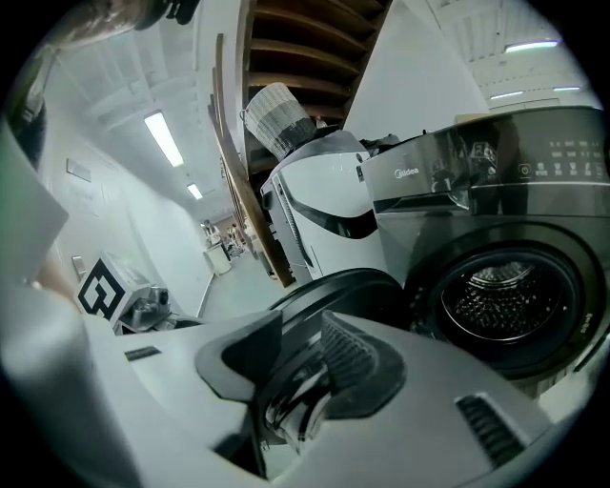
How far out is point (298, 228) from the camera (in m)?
0.77

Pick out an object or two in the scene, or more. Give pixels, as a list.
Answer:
- drum (499, 300)

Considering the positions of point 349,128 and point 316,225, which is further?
point 349,128

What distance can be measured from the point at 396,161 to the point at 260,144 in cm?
136.0

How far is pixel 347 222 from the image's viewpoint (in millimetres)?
602

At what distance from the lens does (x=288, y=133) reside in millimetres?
702

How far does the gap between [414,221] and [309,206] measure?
0.47 meters

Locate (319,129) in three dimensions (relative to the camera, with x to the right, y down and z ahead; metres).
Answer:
(0.066, -0.560, 0.610)

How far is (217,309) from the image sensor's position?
5.989 ft

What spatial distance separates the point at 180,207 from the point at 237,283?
2.98m

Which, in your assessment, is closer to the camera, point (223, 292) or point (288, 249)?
point (288, 249)

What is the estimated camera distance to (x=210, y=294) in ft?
8.14

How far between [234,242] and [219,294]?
122.50 inches

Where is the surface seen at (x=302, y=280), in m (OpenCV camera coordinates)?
(-0.029, 0.289, 1.041)

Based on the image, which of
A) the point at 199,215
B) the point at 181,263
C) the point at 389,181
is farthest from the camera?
the point at 199,215

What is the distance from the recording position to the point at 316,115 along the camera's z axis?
1.20m

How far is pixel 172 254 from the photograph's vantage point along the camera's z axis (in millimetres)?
2054

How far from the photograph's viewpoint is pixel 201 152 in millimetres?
2116
